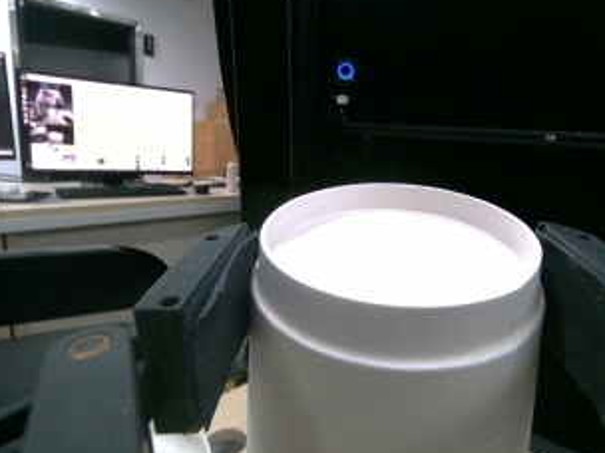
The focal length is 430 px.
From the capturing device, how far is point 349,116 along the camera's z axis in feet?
4.809

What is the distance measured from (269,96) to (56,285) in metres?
0.882

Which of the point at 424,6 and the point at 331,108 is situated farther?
the point at 331,108

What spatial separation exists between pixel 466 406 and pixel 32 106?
73.85 inches

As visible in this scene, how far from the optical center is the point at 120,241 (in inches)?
62.81

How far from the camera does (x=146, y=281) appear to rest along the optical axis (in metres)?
0.994

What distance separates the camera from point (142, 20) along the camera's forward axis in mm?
4498

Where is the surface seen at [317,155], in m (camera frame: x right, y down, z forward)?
(0.057, -0.255, 1.562)

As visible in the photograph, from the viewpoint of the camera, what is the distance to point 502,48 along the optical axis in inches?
41.92

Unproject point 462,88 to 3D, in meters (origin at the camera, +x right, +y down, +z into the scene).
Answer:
(0.447, -0.387, 1.160)

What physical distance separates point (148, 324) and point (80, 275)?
94.9 centimetres

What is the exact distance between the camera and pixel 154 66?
15.230 feet

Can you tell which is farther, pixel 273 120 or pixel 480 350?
pixel 273 120

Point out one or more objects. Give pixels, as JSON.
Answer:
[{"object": "cup", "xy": [397, 314]}]

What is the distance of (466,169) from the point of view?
117.9cm

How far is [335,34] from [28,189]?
120.3cm

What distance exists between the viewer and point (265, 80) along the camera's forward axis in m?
1.472

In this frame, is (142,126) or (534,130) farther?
(142,126)
